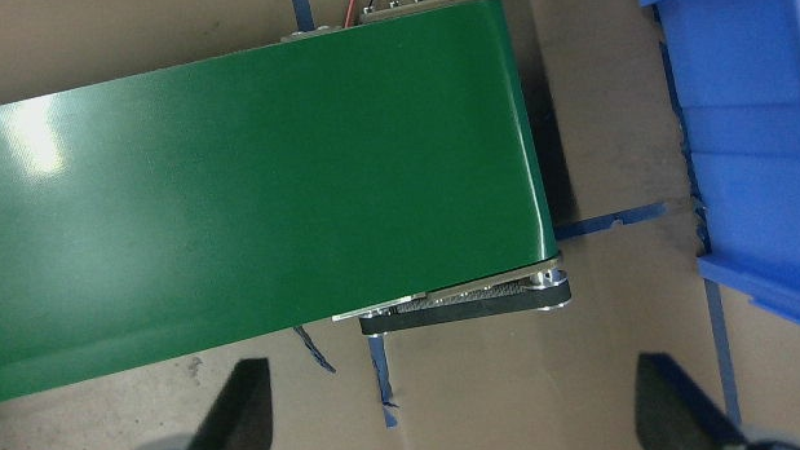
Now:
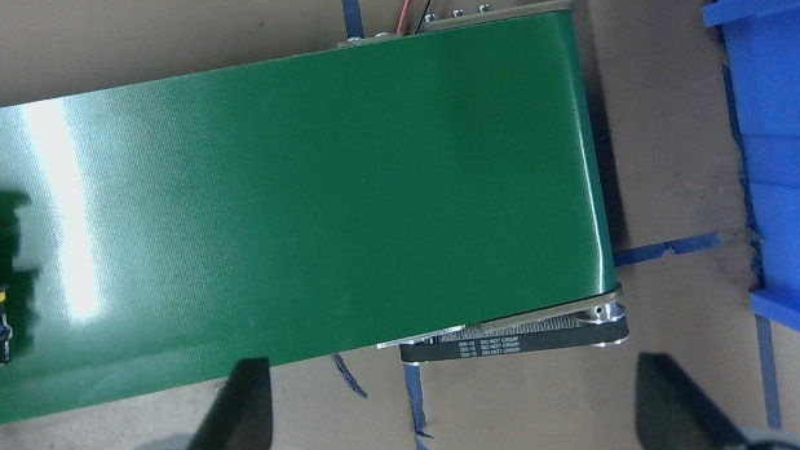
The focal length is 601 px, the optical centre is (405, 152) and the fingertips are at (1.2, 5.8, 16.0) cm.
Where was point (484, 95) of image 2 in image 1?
[423, 79]
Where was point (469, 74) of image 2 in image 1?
[408, 60]
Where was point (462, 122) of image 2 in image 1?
[405, 105]
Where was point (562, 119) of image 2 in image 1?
[498, 100]
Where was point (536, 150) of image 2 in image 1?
[475, 130]
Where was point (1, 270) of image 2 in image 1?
out of view
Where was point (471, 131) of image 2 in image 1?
[414, 114]
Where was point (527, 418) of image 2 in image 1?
[490, 384]
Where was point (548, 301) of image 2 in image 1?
[494, 269]
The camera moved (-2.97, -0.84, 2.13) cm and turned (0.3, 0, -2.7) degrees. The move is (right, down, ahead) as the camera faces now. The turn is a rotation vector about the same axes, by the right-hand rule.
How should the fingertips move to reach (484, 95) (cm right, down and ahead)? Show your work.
In image 1: (423, 79)
Lens distortion: small
With the camera's turn undone = (423, 79) rotated by (-0.3, 0, 2.7) degrees = (426, 83)
Disparity in x = 426 − 484 = -58 px
Pixels from centre = 426 − 405 = 21 px
Depth = (focal length × move right − pixels from centre × move ahead) ÷ disparity = (601 × (-2.97) − 21 × 2.13) ÷ (-58) = (-1784.97 − 44.73) ÷ (-58) = -1829.7 ÷ (-58) = 31.5 cm
Right of the camera = (x − centre x) × depth ÷ focal length = (484 − 405) × 31.5 ÷ 601 = 4.1 cm
Down from the camera = (y − centre y) × depth ÷ focal length = (95 − 152) × 31.5 ÷ 601 = -3.0 cm
From the fingertips = (right, down, depth) − fingertips = (4.1, -3.0, 31.5) − (1.2, 5.8, 16.0) = (2.9, -8.8, 15.5) cm
Between the fingers? no
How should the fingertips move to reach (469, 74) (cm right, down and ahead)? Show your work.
In image 1: (408, 60)
Lens distortion: small
With the camera's turn undone = (408, 60) rotated by (-0.3, 0, 2.7) degrees = (412, 63)
Disparity in x = 412 − 469 = -57 px
Pixels from centre = 412 − 405 = 7 px
Depth = (focal length × move right − pixels from centre × move ahead) ÷ disparity = (601 × (-2.97) − 7 × 2.13) ÷ (-57) = (-1784.97 − 14.91) ÷ (-57) = -1799.88 ÷ (-57) = 31.6 cm
Right of the camera = (x − centre x) × depth ÷ focal length = (469 − 405) × 31.6 ÷ 601 = 3.4 cm
Down from the camera = (y − centre y) × depth ÷ focal length = (74 − 152) × 31.6 ÷ 601 = -4.1 cm
From the fingertips = (right, down, depth) − fingertips = (3.4, -4.1, 31.6) − (1.2, 5.8, 16.0) = (2.2, -9.9, 15.6) cm
Between the fingers? no
